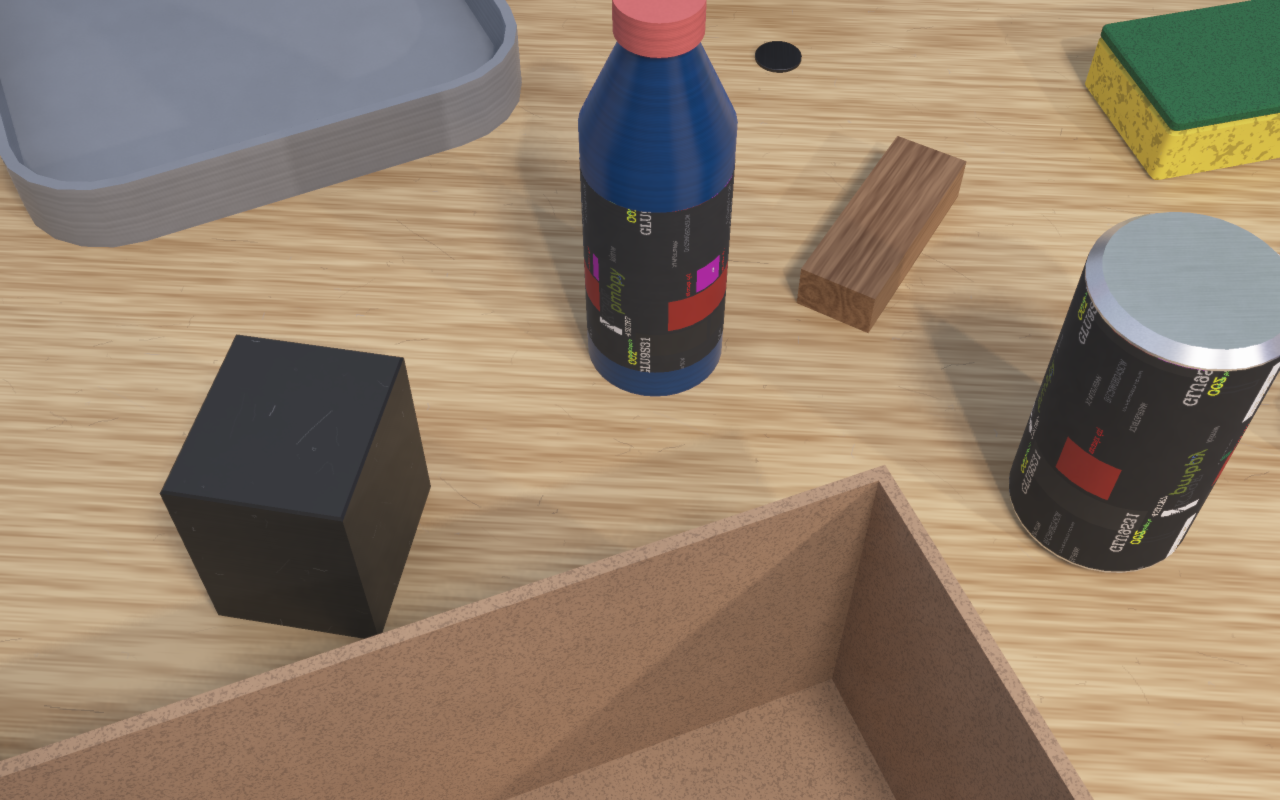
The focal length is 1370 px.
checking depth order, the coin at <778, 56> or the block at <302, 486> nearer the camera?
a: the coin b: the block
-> b
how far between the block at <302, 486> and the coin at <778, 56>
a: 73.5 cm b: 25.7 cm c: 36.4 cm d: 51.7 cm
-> c
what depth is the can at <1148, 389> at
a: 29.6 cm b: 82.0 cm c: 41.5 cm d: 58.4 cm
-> c
